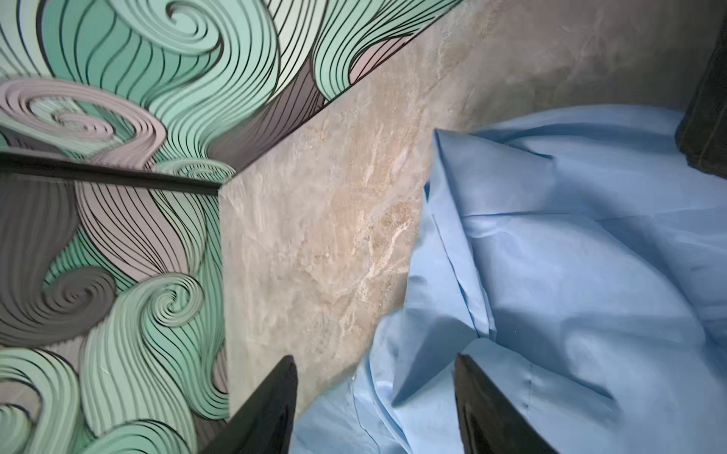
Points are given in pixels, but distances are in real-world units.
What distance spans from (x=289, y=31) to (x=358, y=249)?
0.872 feet

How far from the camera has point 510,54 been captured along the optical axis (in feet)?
0.782

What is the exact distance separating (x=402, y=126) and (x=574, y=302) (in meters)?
0.234

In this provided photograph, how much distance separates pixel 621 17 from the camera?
191mm

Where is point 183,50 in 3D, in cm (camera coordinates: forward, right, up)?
(31.4, -23.4, 19.9)

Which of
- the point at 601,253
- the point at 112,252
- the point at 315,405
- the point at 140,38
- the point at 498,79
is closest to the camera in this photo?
the point at 601,253

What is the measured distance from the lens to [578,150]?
0.173m

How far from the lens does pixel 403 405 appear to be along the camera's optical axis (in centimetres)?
20.4

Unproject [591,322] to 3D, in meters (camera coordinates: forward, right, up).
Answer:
(0.173, 0.148, -0.063)

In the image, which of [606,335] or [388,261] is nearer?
[606,335]

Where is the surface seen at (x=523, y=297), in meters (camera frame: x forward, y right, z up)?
(0.196, 0.116, -0.053)

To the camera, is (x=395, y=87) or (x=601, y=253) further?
(x=395, y=87)

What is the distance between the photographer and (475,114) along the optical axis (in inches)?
10.13

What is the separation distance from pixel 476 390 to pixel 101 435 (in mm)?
761

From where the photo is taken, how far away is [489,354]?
191mm

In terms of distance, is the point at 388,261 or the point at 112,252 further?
the point at 112,252

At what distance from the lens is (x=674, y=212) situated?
0.504ft

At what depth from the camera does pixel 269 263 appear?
1.621 ft

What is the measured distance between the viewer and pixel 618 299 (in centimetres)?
16.3

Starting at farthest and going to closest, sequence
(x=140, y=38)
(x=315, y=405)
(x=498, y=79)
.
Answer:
(x=315, y=405), (x=140, y=38), (x=498, y=79)

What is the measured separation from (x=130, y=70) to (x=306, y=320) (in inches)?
15.78

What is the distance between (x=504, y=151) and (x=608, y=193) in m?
0.070

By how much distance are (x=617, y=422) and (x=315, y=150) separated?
423 millimetres
